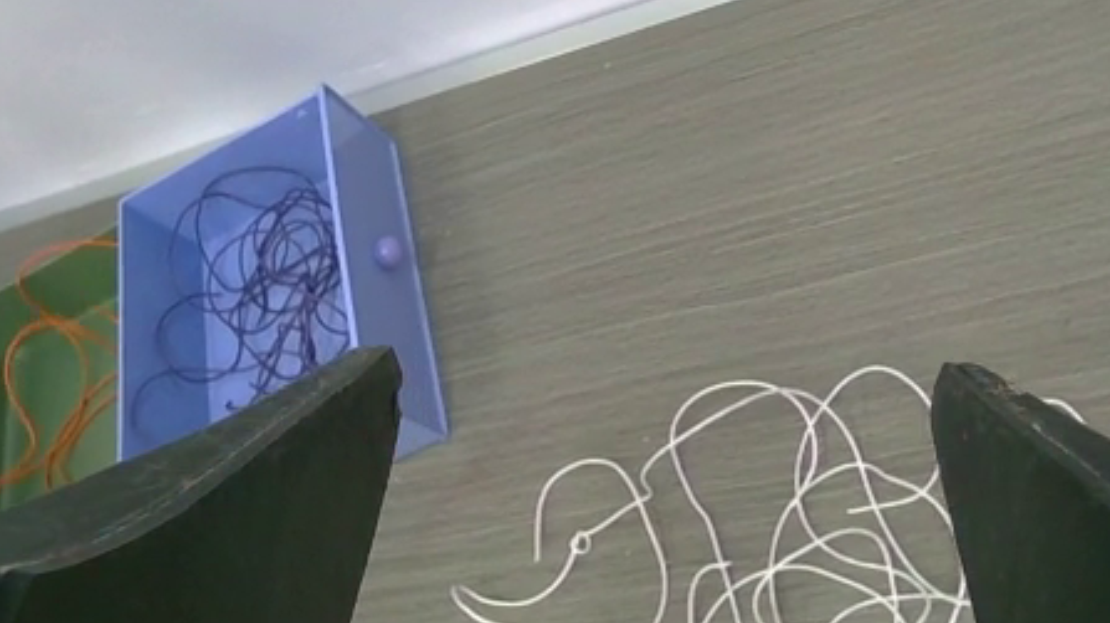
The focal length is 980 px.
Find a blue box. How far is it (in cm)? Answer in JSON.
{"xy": [269, 254], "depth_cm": 65.3}
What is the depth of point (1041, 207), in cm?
47.3
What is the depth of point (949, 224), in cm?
48.7
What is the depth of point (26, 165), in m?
0.778
